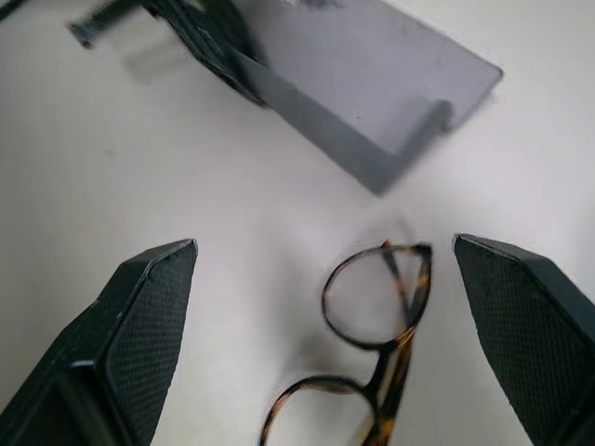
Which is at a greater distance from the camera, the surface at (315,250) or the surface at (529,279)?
the surface at (315,250)
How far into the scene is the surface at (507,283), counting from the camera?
7.7 cm
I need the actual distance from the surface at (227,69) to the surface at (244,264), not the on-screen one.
11.2 cm
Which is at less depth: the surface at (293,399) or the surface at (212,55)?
the surface at (293,399)
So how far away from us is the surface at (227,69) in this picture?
20.5 cm
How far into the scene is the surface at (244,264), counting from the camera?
17.3 cm
